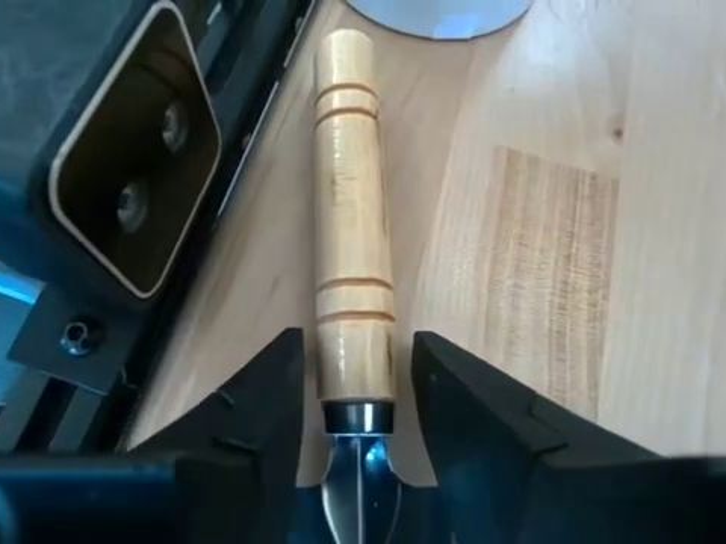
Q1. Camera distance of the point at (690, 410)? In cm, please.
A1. The depth is 11.7 cm.

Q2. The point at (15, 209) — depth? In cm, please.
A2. Somewhere near 5.6 cm.

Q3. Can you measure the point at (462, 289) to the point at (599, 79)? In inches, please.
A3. roughly 3.2 in

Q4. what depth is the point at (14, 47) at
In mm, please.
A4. 61 mm from the camera.

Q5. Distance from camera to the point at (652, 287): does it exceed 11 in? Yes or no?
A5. No

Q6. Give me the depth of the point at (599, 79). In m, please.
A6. Looks like 0.149 m.

